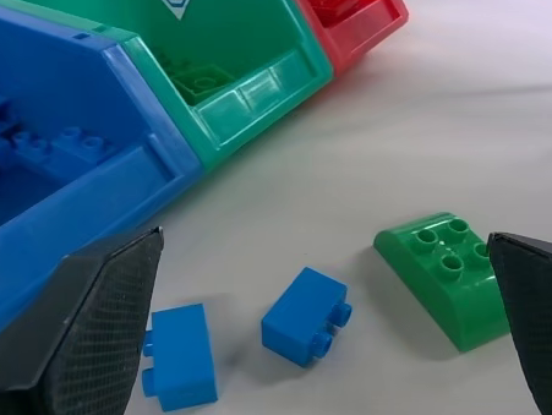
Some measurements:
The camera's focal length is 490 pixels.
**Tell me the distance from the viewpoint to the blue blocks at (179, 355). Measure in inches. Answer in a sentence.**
The blue blocks at (179, 355) lies at roughly 6.4in from the camera.

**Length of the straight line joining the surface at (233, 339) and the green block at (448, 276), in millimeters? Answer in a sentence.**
The 3D distance between the surface at (233, 339) and the green block at (448, 276) comes to 86mm.

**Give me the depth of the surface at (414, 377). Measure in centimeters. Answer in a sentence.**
Measured from the camera, the surface at (414, 377) is 16.8cm away.

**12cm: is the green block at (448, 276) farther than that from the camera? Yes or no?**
Yes.

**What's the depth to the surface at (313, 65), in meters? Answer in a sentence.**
From the lens, the surface at (313, 65) is about 0.283m away.

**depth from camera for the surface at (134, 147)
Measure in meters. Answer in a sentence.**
The surface at (134, 147) lies at roughly 0.204m from the camera.

